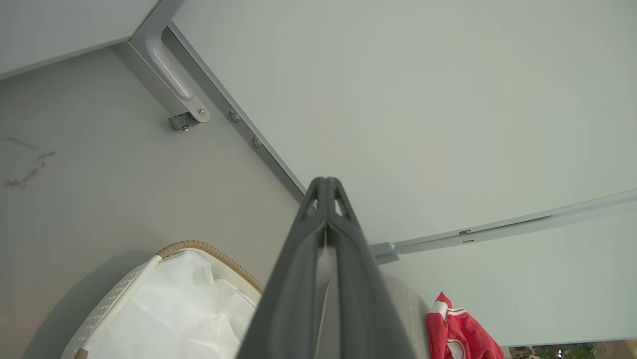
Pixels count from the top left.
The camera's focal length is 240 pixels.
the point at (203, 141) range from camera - 24 inches.
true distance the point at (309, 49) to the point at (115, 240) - 21 inches.
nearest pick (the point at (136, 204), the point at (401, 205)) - The point at (136, 204).
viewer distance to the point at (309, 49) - 21 inches.
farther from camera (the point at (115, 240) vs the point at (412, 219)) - The point at (412, 219).
